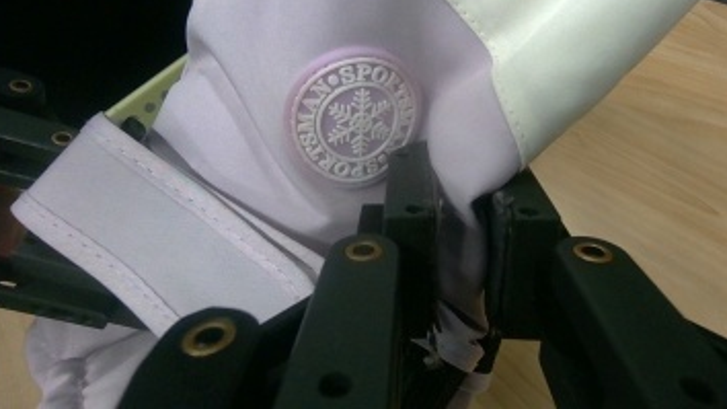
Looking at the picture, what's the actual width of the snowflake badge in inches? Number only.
0.8

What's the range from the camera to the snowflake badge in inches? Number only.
3.3

